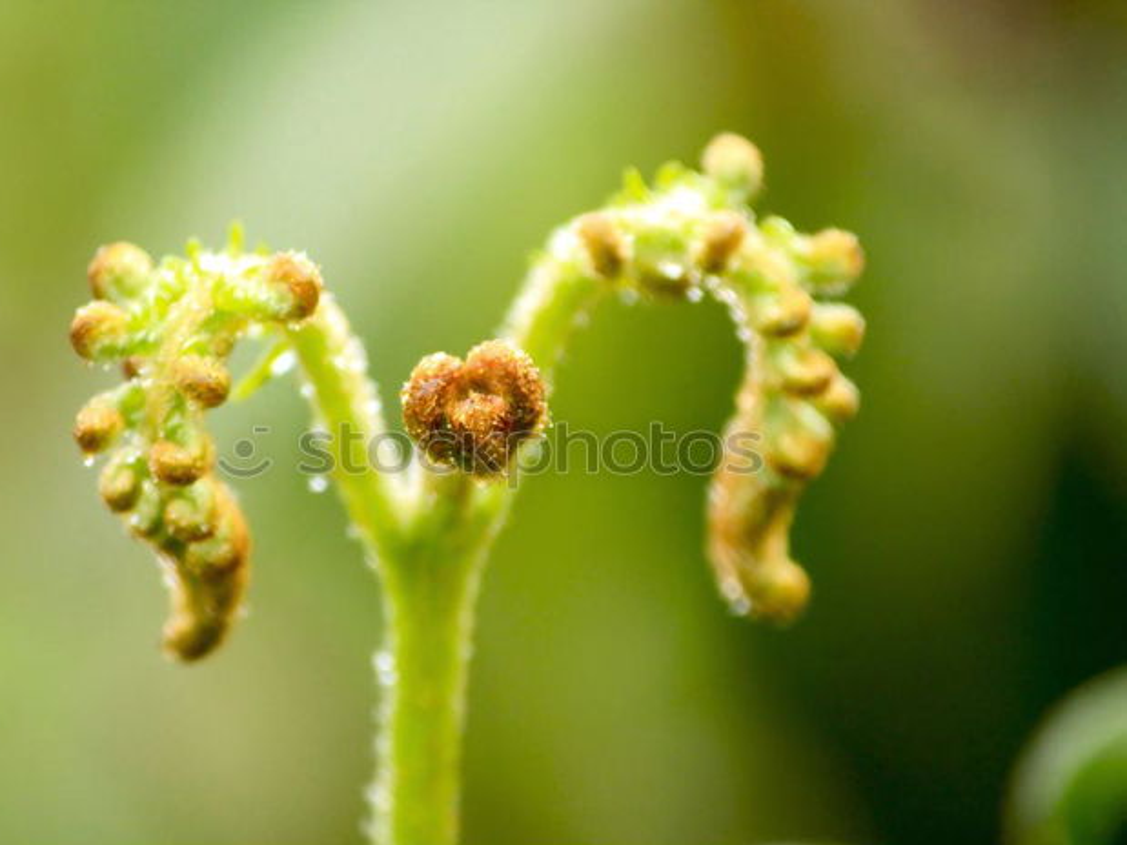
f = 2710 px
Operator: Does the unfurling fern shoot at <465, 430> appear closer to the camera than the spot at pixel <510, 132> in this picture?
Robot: yep
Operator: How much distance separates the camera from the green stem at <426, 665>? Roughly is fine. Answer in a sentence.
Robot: The distance from the camera to the green stem at <426, 665> is 16 centimeters.
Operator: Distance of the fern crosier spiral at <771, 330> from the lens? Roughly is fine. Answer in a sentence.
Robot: The depth of the fern crosier spiral at <771, 330> is 16 centimeters.
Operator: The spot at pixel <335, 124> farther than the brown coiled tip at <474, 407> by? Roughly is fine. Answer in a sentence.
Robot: From the camera, the spot at pixel <335, 124> is more distant than the brown coiled tip at <474, 407> by 9 centimeters.
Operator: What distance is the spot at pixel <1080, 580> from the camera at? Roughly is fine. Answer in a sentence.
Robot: The spot at pixel <1080, 580> appears at a camera distance of 23 centimeters.
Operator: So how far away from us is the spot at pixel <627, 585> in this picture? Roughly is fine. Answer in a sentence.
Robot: From the lens, the spot at pixel <627, 585> is about 24 centimeters away.
